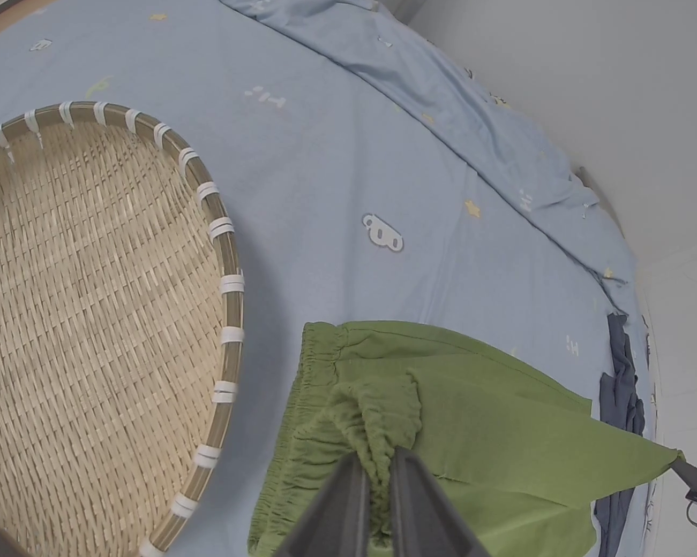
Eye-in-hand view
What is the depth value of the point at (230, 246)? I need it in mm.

136 mm or so.

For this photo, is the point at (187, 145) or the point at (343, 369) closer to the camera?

The point at (187, 145), by the look of it.

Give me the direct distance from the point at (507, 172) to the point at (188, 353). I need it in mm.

My estimate is 568 mm.

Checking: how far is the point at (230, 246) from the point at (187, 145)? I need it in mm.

Around 75 mm, point to point.

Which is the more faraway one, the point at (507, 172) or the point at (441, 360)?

The point at (507, 172) is the more distant one.

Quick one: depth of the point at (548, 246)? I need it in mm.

The depth is 486 mm.

